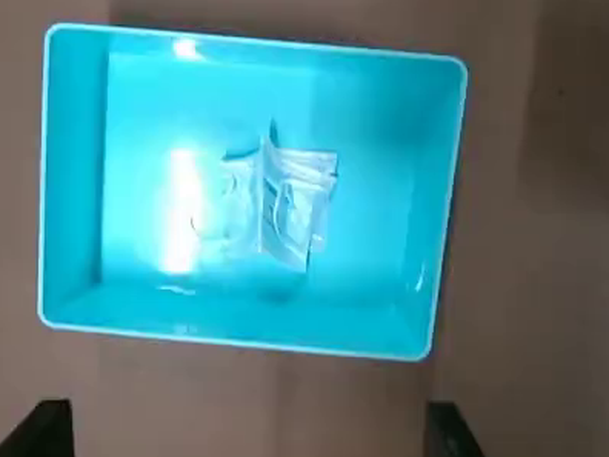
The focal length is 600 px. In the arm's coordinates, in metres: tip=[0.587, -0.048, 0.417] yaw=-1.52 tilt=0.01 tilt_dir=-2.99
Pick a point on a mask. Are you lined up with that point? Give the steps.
Mask: pixel (265, 200)
Where the gripper would land: (282, 211)
Gap right in the image ≈ -0.015 m
Gap up in the image ≈ 0.011 m
Image right, in the arm's axes = (cos(yaw), sin(yaw)) = (cos(-1.52), sin(-1.52)) = (0.051, -0.999)
Image up, in the arm's axes = (-sin(yaw), cos(yaw)) = (0.999, 0.051)
Move = gap right * image right + gap up * image up = -0.015 * (0.051, -0.999) + 0.011 * (0.999, 0.051) = (0.010, 0.016) m
Goal = tip + move = (0.587, -0.048) + (0.010, 0.016) = (0.597, -0.032) m
Distance to move = sqrt(0.010^2 + 0.016^2) = 0.019 m
Lined up (within 0.02 m)? 0.019 < 0.02, so yes
